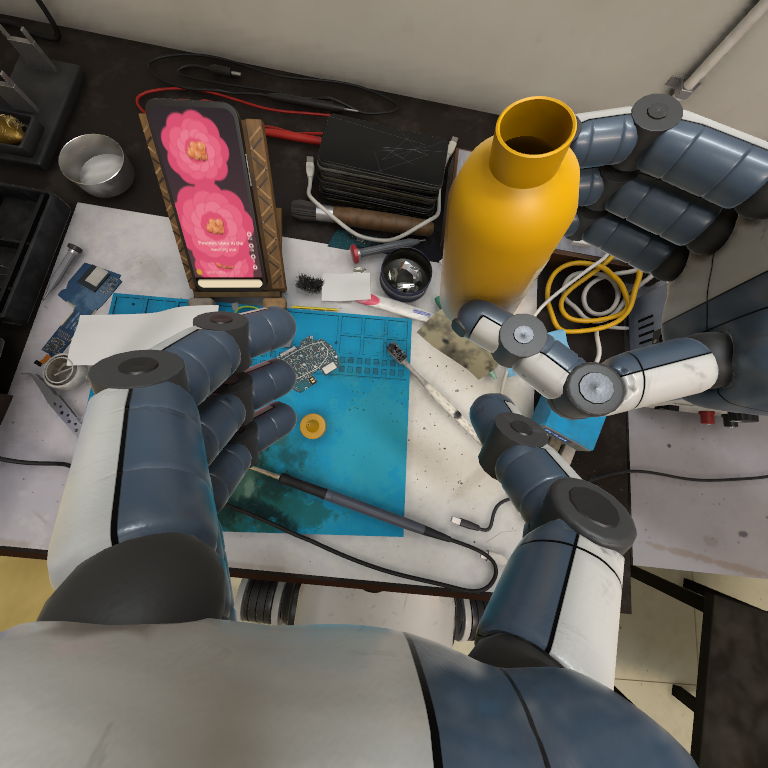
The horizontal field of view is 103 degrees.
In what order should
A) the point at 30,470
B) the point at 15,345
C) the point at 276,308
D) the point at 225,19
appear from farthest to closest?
the point at 225,19 > the point at 15,345 > the point at 30,470 > the point at 276,308

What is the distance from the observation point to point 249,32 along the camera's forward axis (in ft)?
1.28

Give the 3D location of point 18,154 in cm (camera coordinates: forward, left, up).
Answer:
(35.0, 41.8, 26.2)

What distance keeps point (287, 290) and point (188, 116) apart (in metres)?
0.17

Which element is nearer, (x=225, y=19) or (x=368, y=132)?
(x=368, y=132)

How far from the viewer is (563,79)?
0.40 m

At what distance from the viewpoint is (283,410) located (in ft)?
0.45

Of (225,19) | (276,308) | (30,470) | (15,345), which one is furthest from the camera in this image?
(225,19)

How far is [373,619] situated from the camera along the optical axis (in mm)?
491

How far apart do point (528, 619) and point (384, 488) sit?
0.28 metres

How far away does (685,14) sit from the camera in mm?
328

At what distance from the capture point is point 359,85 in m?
0.43

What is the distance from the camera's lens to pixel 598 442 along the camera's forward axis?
0.37 m

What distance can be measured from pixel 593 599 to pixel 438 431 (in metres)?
0.29

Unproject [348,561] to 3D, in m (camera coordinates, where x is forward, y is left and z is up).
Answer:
(0.319, 0.037, -0.185)

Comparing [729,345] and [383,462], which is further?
[383,462]

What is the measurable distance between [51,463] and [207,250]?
259 millimetres

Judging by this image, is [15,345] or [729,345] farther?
[15,345]

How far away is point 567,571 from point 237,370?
0.11 m

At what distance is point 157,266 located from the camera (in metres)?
0.36

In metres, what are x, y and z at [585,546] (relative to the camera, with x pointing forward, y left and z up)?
(0.071, -0.047, -0.038)

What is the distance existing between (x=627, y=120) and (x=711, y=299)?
79mm

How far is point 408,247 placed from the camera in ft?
1.19
